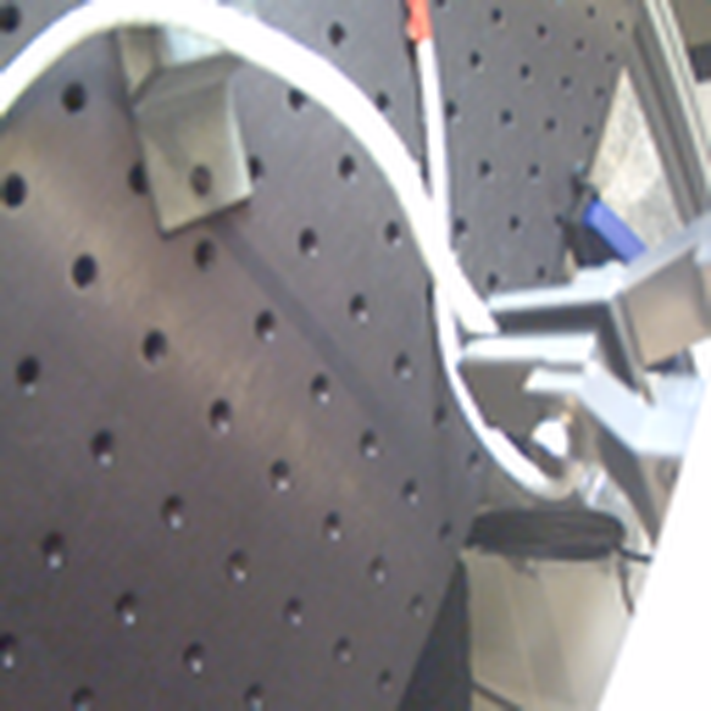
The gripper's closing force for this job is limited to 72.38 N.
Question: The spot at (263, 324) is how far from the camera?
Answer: From the viewpoint of this photo, the spot at (263, 324) is 18.4 cm away.

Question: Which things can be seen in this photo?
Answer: A dark perforated board, white cables, a metal bracket, grey gripper-like parts, a coiled black cable and a blue item are in view.

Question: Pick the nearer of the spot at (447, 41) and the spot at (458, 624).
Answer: When the spot at (447, 41) and the spot at (458, 624) are compared by distance to the camera, the closer is the spot at (447, 41).

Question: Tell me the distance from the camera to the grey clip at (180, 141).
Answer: The estimated depth of the grey clip at (180, 141) from the camera is 14.8 cm.

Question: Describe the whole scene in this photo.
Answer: A dark metal surface covered in a regular grid of holes fills most of the view, seen at a tilt. White cables run across it towards grey gripper-like parts on the right, and a metal bracket sits near the top left. A coiled black cable and a blue item are visible in the background.

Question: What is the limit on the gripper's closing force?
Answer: 72.38 N

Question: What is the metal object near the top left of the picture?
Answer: It is a bent metal bracket with a hole in it.

